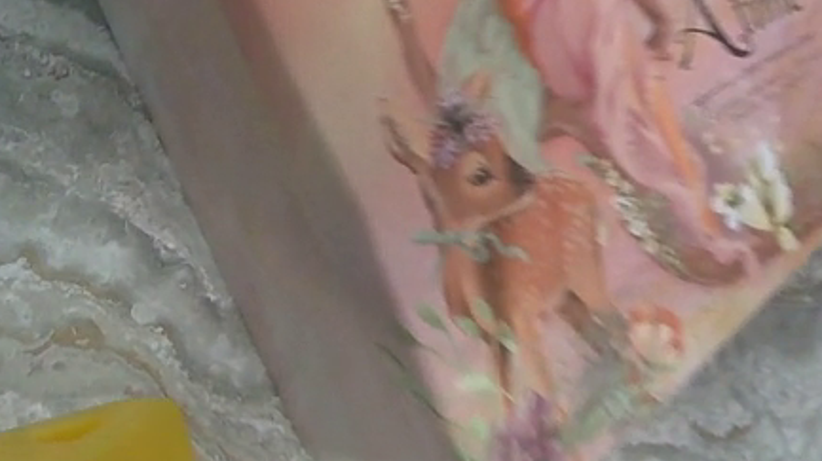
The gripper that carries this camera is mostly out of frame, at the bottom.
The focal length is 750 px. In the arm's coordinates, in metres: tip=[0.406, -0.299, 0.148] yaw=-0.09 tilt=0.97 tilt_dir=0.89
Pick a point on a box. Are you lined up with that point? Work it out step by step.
Box: pixel (528, 46)
Going straight down, the gripper lands at: (208, 416)
Error right in the picture ≈ 0.033 m
Error up in the picture ≈ 0.080 m
Picture right, in the arm's axes = (cos(yaw), sin(yaw)) = (cos(-0.09), sin(-0.09)) = (0.996, -0.090)
Picture up, in the arm's axes = (-sin(yaw), cos(yaw)) = (0.090, 0.996)
Move = error right × picture right + error up × picture up = 0.033 × (0.996, -0.090) + 0.080 × (0.090, 0.996) = (0.040, 0.077) m
Target = tip + move = (0.406, -0.299) + (0.040, 0.077) = (0.446, -0.222) m
Distance to move = √(0.040² + 0.077²) = 0.087 m
Lined up (within 0.02 m)? 0.087 ≥ 0.02, so no
